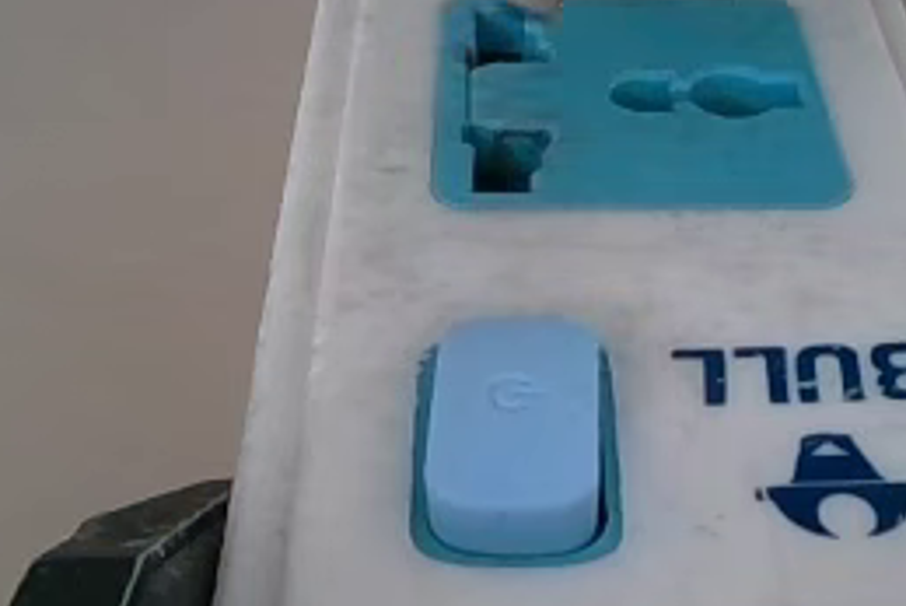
1. In the real world, how wide is the pale blue switch? No need to be exact.
1 cm
